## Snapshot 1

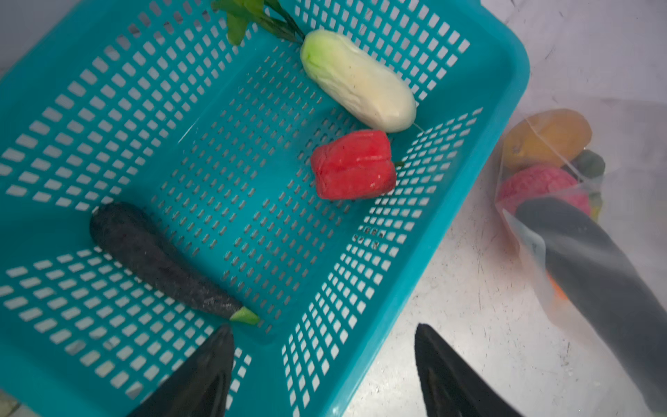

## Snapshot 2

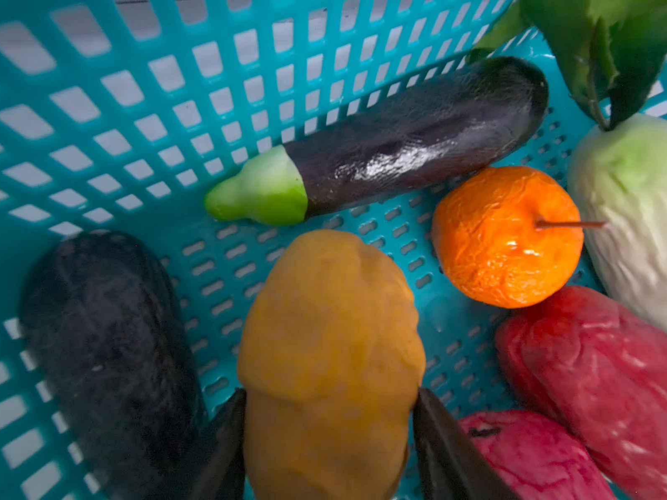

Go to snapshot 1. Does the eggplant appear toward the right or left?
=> left
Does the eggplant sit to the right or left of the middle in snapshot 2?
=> right
